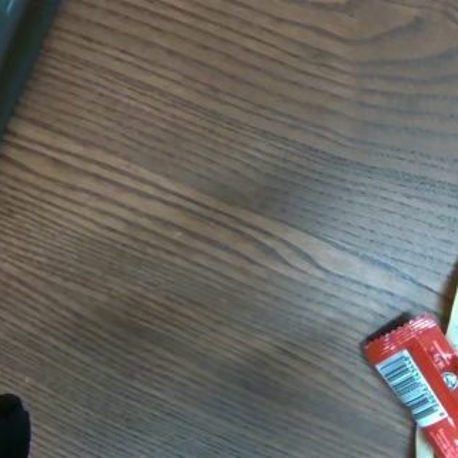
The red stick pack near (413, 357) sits 12.9 centimetres from the gripper's fingertips.
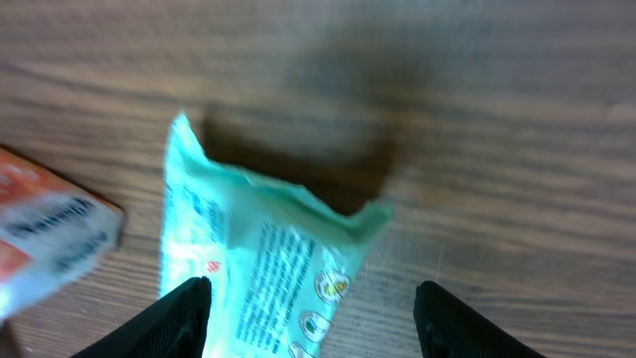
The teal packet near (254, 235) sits 2.6 centimetres from the gripper's fingertips.
